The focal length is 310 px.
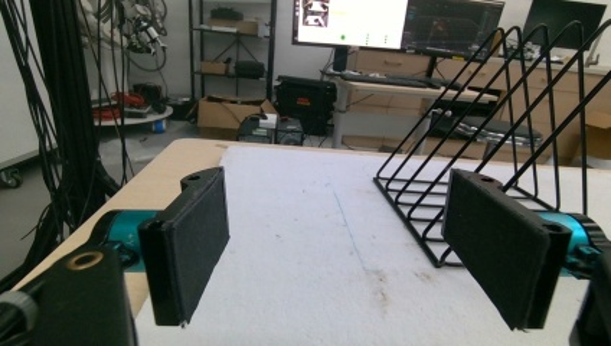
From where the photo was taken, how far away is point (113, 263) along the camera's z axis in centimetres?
6.1

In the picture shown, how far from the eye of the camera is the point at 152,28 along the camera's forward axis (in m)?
2.464

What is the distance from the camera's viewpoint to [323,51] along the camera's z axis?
3014 mm

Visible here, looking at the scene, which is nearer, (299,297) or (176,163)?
(299,297)

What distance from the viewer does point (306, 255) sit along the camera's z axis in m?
0.232

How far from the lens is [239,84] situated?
306.3 centimetres

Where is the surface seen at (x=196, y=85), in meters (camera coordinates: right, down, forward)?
(-1.065, -0.852, 3.052)

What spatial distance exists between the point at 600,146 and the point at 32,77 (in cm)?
343.1

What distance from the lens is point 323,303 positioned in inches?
7.51

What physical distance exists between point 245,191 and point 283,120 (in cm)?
163.2

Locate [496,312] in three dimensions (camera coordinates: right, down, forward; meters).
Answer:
(0.121, 0.088, 0.196)

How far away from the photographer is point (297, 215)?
0.286 metres

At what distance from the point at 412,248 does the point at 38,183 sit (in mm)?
2152

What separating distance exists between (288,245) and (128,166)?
77.59 inches

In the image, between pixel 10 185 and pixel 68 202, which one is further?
pixel 10 185

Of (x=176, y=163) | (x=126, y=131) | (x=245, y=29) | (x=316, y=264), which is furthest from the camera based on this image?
(x=245, y=29)

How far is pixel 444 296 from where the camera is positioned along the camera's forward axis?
205 millimetres
